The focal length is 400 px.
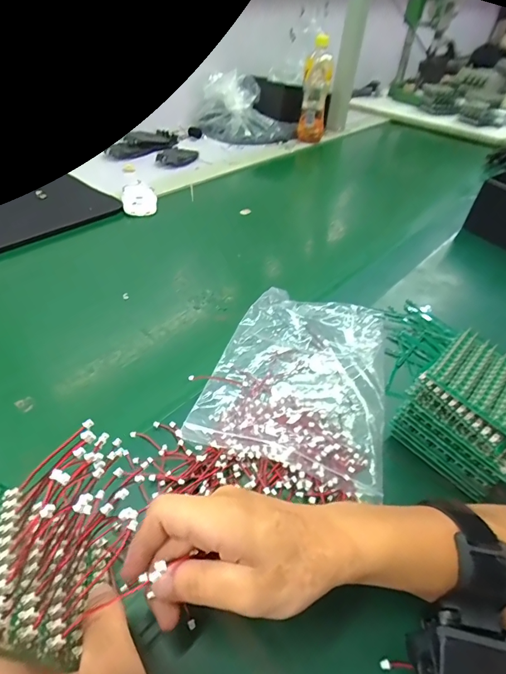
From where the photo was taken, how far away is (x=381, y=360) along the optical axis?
1.449 feet

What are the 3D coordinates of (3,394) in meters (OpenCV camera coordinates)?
(-0.537, 0.123, 0.860)

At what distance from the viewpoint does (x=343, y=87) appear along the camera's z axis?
1049 mm

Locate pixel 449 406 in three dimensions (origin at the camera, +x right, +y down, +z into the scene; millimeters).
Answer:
(157, 55, 319)

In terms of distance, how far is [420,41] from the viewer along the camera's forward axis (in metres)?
1.340

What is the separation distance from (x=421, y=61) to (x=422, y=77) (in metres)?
0.045

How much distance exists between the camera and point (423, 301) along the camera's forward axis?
1.746 ft

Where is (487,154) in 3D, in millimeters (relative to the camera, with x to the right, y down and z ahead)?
(604, -470, 1031)

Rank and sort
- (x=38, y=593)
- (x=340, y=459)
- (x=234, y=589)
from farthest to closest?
(x=340, y=459), (x=234, y=589), (x=38, y=593)

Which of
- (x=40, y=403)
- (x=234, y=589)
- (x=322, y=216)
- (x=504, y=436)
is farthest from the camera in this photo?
(x=322, y=216)

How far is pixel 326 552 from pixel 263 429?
0.445ft

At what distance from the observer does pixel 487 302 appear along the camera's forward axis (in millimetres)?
886

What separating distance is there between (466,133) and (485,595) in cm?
132.6

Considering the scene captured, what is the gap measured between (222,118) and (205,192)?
353 millimetres

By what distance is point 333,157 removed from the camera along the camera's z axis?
45.27 inches

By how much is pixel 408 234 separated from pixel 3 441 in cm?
103.2

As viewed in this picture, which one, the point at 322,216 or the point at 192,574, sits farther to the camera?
the point at 322,216

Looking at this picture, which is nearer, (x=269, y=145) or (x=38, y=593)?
(x=38, y=593)

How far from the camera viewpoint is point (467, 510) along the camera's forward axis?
261mm

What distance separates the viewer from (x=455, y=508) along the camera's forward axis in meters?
0.262

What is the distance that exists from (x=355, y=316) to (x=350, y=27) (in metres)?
0.914

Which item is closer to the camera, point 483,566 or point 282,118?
point 483,566

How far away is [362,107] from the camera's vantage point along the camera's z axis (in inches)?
56.57
